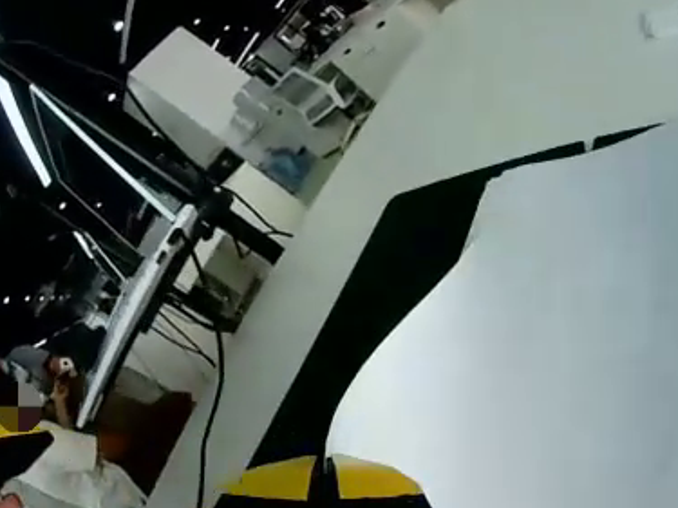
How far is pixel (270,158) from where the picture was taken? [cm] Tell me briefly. About 399 centimetres from the camera.
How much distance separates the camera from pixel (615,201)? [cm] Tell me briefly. Around 14 centimetres.
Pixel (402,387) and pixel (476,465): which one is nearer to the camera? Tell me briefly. Going with pixel (476,465).
